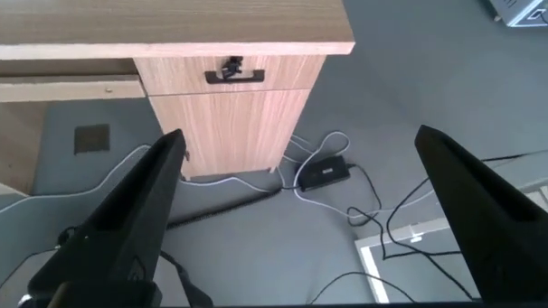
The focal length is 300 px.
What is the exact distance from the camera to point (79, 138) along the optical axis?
1.024 m

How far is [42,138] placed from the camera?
100.8 cm

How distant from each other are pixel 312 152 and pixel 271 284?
0.538m

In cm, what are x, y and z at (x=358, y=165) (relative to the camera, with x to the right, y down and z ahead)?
(36.1, 4.9, 125.1)

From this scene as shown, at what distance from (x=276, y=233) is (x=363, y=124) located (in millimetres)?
650

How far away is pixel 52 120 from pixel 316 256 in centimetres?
106.2

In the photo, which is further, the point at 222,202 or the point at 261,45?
the point at 222,202

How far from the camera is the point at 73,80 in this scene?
477 millimetres

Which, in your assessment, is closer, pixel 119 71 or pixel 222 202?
pixel 119 71

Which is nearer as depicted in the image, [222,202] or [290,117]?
[290,117]

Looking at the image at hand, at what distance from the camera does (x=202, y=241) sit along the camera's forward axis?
1022 millimetres

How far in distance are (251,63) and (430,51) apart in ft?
4.972

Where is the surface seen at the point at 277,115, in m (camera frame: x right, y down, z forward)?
(0.008, -0.091, 0.684)

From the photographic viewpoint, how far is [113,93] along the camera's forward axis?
1.693 feet

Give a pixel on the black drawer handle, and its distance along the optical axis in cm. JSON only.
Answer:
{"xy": [233, 72], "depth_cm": 49.8}

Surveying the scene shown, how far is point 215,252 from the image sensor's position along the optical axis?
1016 millimetres

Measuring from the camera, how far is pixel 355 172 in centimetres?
123.1

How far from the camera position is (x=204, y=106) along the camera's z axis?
0.601 m
